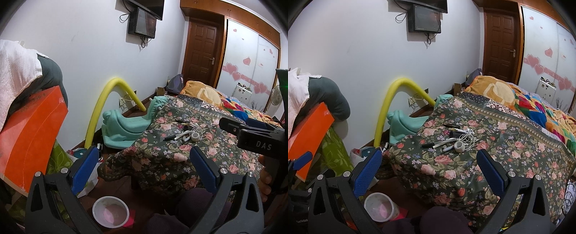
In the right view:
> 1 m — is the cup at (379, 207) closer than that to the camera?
yes
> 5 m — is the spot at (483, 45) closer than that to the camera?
yes
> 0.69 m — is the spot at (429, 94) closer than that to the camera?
no
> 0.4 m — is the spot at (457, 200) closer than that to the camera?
yes
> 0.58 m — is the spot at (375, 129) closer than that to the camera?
no
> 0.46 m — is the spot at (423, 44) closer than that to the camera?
no
